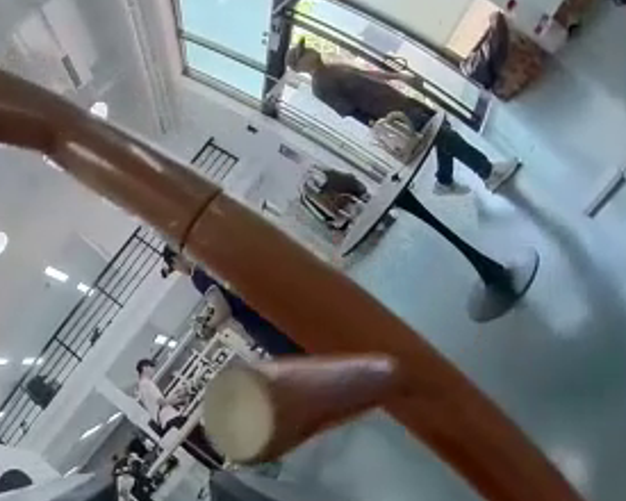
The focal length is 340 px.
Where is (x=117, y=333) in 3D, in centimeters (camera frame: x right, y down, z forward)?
(-357.0, 153.9, 560.5)

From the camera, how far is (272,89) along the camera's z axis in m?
5.529

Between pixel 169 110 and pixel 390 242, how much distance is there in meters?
5.163

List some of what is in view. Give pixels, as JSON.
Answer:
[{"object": "peg", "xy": [299, 401]}]

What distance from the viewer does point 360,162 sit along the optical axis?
19.944ft

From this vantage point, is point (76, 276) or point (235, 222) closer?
point (235, 222)

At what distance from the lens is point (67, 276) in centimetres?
613.6

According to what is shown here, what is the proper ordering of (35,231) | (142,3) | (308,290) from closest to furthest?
(308,290), (142,3), (35,231)

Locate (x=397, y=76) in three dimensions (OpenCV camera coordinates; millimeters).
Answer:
(1021, -1893, 3994)

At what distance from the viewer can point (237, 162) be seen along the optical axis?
23.567 feet

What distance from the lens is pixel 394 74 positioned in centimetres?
398.8

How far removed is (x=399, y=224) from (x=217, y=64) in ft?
13.294

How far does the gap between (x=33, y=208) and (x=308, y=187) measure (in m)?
5.376

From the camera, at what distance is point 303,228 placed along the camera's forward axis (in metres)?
7.362

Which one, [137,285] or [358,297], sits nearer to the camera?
[358,297]

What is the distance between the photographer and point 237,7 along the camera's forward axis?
464.9cm

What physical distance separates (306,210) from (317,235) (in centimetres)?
57.1

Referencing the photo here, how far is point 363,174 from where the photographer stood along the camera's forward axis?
620.9cm
